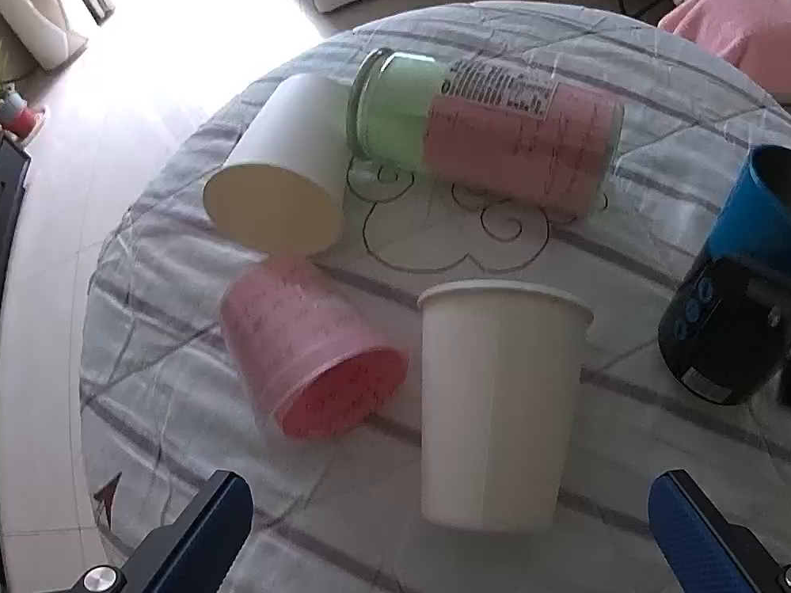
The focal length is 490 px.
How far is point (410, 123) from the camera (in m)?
0.218
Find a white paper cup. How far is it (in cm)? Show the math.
Location: (503, 347)
Opposite edges: (505, 281), (505, 531)
Size in pixels = 531 - 281 = 250 px
True size ≈ 8.8 cm
Distance from the camera = focal length × true size / size in pixels = 490 × 8.8 / 250 = 17.2 cm
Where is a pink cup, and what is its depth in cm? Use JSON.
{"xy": [314, 366], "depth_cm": 17.0}
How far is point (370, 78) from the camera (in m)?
0.216
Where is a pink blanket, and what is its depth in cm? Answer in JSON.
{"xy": [789, 44], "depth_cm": 55.6}
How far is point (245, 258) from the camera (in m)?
0.252
